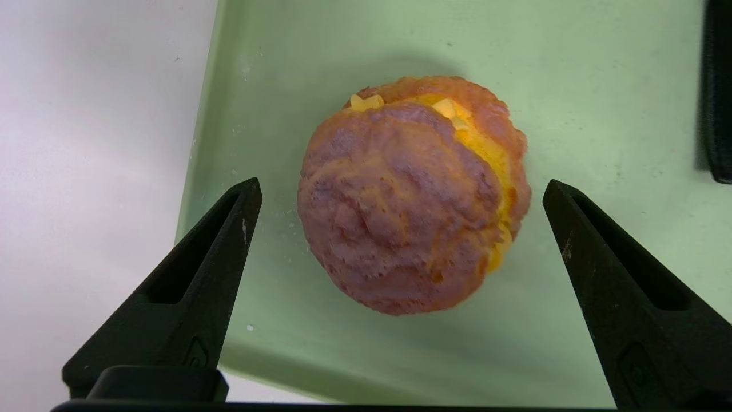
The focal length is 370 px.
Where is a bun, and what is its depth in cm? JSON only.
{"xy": [408, 194], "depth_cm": 9.2}
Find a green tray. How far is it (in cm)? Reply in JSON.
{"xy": [600, 85], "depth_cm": 13.7}
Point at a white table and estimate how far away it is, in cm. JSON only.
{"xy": [85, 143], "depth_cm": 15.6}
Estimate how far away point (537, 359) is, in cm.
15.9
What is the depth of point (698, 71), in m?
0.134
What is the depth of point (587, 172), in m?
0.143
